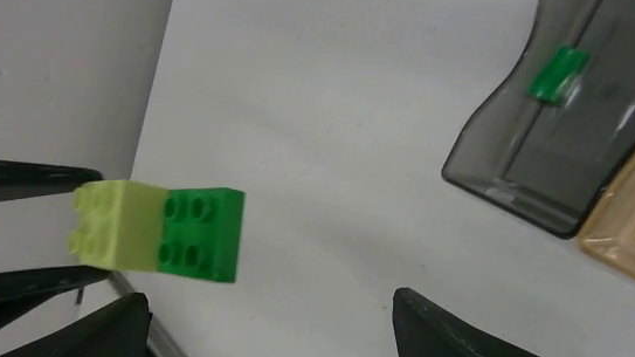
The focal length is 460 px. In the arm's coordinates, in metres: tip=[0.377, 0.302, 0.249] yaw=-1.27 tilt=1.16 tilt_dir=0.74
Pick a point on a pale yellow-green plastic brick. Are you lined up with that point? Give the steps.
Pale yellow-green plastic brick: pixel (118, 233)
Going straight down, the gripper lands at: (514, 289)
Gap right in the image ≈ -0.044 m
Gap up in the image ≈ 0.024 m
Image right, in the arm's axes = (cos(yaw), sin(yaw)) = (cos(-1.27), sin(-1.27)) = (0.296, -0.955)
Image up, in the arm's axes = (-sin(yaw), cos(yaw)) = (0.955, 0.296)
Move = gap right × image right + gap up × image up = -0.044 × (0.296, -0.955) + 0.024 × (0.955, 0.296) = (0.010, 0.049) m
Target = tip + move = (0.377, 0.302) + (0.010, 0.049) = (0.387, 0.351) m
Distance to move = √(0.010² + 0.049²) = 0.050 m
Lined up (within 0.02 m)? 0.050 ≥ 0.02, so no
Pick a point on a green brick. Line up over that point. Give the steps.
Green brick: pixel (199, 247)
Going straight down, the gripper lands at: (514, 289)
Gap right in the image ≈ -0.018 m
Gap up in the image ≈ 0.018 m
Image right, in the arm's axes = (cos(yaw), sin(yaw)) = (cos(-1.27), sin(-1.27)) = (0.296, -0.955)
Image up, in the arm's axes = (-sin(yaw), cos(yaw)) = (0.955, 0.296)
Move = gap right × image right + gap up × image up = -0.018 × (0.296, -0.955) + 0.018 × (0.955, 0.296) = (0.012, 0.023) m
Target = tip + move = (0.377, 0.302) + (0.012, 0.023) = (0.389, 0.325) m
Distance to move = √(0.012² + 0.023²) = 0.026 m
Already lined up (within 0.02 m)? 0.026 ≥ 0.02, so no
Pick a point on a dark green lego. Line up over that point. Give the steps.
Dark green lego: pixel (550, 87)
Going straight down, the gripper lands at: (514, 289)
Gap right in the image ≈ 0.036 m
Gap up in the image ≈ 0.120 m
Image right, in the arm's axes = (cos(yaw), sin(yaw)) = (cos(-1.27), sin(-1.27)) = (0.296, -0.955)
Image up, in the arm's axes = (-sin(yaw), cos(yaw)) = (0.955, 0.296)
Move = gap right × image right + gap up × image up = 0.036 × (0.296, -0.955) + 0.120 × (0.955, 0.296) = (0.125, 0.001) m
Target = tip + move = (0.377, 0.302) + (0.125, 0.001) = (0.502, 0.303) m
Distance to move = √(0.125² + 0.001²) = 0.125 m
Already lined up (within 0.02 m)? 0.125 ≥ 0.02, so no
